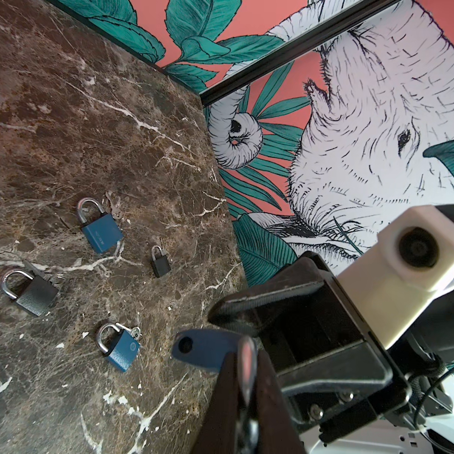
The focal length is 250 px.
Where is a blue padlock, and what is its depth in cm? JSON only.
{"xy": [101, 230], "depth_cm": 35.0}
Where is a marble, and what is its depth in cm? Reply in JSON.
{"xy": [33, 120], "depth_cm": 32.0}
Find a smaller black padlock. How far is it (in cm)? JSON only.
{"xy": [159, 263], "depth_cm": 43.9}
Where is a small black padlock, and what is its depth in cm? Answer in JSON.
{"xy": [36, 298], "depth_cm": 27.0}
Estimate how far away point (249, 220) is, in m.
0.804
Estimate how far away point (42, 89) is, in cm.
34.1
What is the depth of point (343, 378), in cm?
12.4
